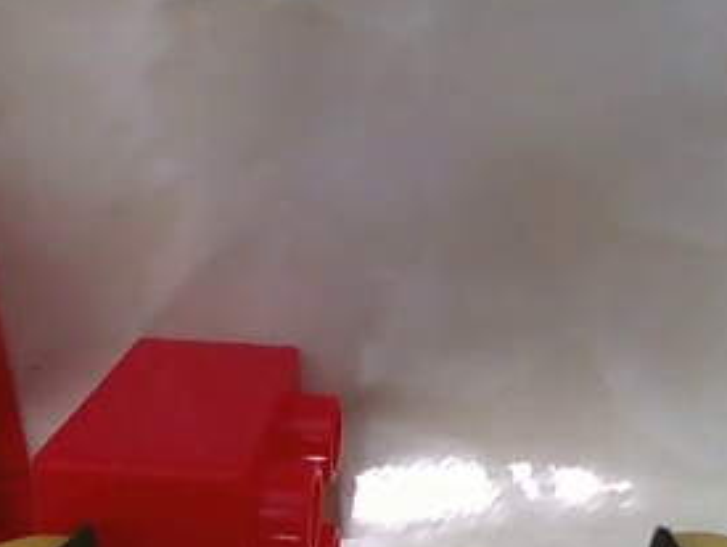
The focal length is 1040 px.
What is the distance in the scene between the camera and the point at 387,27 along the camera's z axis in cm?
11.0

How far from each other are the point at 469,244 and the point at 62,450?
0.048 metres

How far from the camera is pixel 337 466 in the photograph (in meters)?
0.121

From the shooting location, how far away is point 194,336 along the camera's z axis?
123 mm

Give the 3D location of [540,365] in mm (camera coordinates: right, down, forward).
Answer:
(20, 10, 119)

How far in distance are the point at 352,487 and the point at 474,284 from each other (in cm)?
2.9

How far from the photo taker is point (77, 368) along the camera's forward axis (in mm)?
125

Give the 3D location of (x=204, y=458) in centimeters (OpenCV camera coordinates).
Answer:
(-1.5, 1.7, 9.8)

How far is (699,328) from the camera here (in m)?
0.116

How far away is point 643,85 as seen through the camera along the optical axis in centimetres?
10.9

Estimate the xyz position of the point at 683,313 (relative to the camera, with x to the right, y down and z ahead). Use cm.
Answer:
(3.5, 0.4, 11.6)

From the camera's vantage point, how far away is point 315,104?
113 mm

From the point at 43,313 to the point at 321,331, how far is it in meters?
0.033

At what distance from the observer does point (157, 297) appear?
122 millimetres

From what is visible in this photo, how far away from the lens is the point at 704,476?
0.121 metres

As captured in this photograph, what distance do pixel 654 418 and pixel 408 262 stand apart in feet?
0.109
